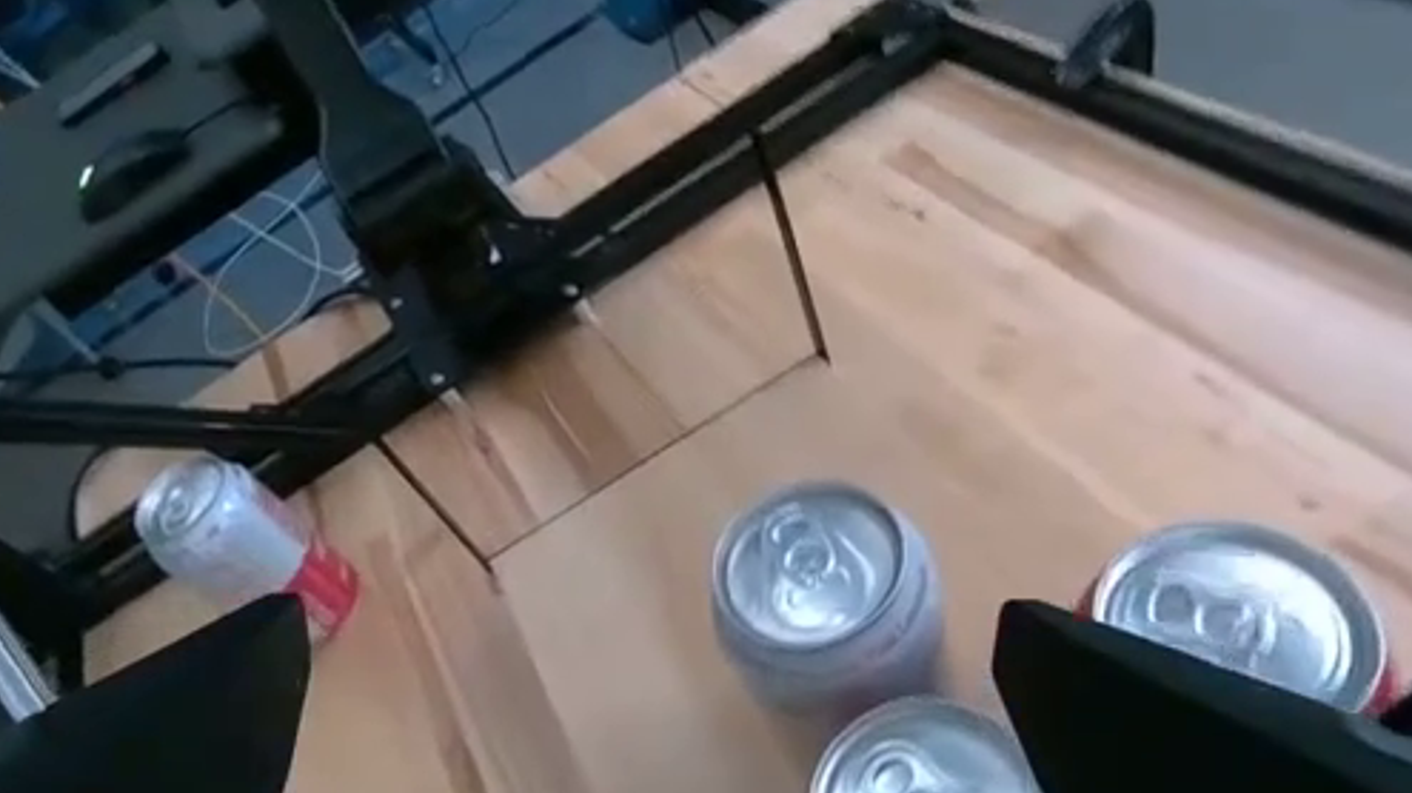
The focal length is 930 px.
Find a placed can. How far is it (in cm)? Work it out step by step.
Location: (828, 617)
Opposite edges: (711, 600), (939, 600)
Apparent span = 939 - 711 = 228 px
Actual span: about 6.4 cm
Distance from the camera = focal length * actual span / apparent span = 930 * 6.4 / 228 = 26.1 cm
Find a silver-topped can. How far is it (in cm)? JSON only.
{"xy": [1219, 589], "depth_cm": 21.3}
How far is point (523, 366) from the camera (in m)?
0.629
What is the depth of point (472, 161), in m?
0.559
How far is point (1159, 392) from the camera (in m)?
0.432
